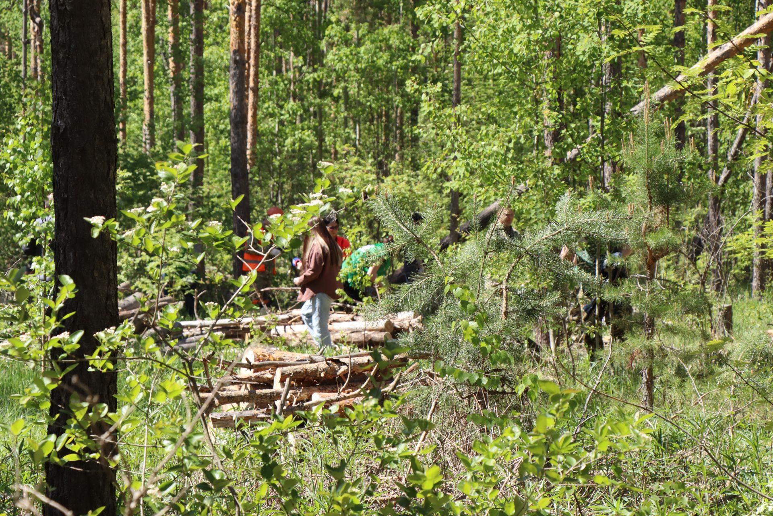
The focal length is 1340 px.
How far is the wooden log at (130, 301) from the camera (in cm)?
2062.5
